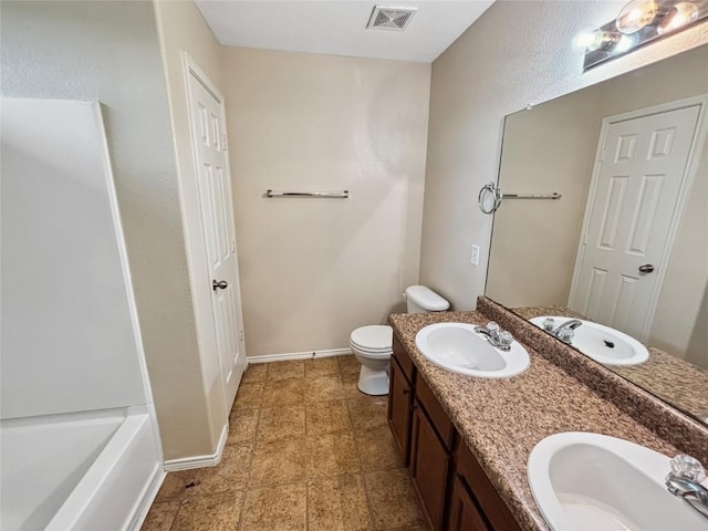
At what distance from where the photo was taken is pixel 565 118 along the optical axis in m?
1.23

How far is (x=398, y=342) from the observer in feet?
5.28

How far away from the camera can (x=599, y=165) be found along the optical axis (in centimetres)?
108

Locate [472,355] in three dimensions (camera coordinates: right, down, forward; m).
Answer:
(0.57, 0.43, 1.46)

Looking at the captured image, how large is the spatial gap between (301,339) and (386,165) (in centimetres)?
165

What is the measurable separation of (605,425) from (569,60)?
132 centimetres

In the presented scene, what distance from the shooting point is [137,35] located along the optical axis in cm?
117

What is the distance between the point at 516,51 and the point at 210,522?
8.62 ft

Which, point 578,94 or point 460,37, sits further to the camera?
point 460,37

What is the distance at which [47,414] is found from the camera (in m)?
1.43

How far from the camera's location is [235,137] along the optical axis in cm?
220

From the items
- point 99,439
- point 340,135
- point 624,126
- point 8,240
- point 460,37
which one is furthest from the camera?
point 340,135

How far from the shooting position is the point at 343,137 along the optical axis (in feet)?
7.64

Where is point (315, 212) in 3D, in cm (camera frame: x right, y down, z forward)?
(-31, -42, 243)

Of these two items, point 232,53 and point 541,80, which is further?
point 232,53

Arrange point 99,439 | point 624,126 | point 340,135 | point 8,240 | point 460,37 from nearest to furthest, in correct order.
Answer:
point 624,126 → point 8,240 → point 99,439 → point 460,37 → point 340,135

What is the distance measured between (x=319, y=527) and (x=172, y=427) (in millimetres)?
900

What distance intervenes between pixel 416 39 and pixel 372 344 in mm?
2037

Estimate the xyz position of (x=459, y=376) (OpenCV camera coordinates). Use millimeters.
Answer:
(395, 415, 1133)

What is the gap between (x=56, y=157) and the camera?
121 centimetres

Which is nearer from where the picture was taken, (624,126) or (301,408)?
(624,126)

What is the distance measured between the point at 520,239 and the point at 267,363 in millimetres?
2203

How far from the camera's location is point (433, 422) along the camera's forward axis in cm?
120
